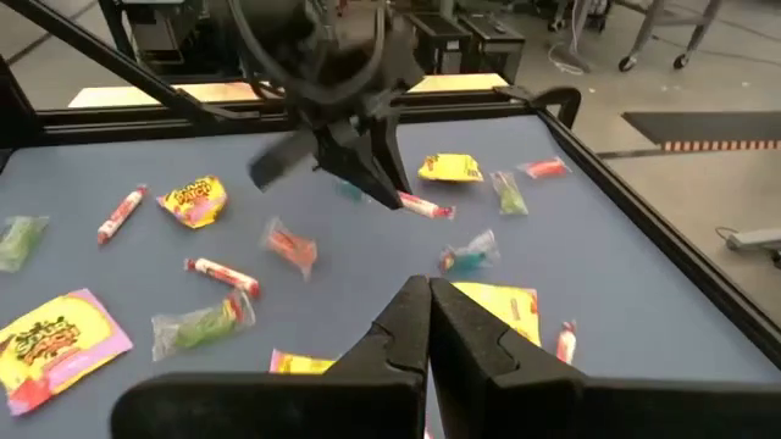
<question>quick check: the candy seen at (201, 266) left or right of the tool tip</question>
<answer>Left.</answer>
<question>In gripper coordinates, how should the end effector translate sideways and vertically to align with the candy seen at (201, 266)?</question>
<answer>Left 18.9 centimetres, down 11.2 centimetres.</answer>
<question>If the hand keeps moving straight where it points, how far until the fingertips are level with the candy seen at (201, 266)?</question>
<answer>23.2 centimetres.</answer>
